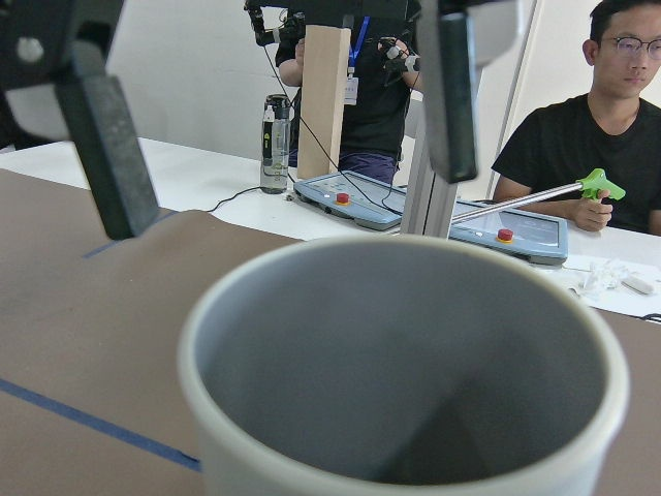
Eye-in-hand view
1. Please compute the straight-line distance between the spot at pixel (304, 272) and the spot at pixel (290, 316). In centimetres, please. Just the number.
1.2
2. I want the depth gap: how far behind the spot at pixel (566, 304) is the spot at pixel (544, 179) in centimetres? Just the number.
125.9
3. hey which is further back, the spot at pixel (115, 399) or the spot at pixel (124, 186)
spot at pixel (115, 399)
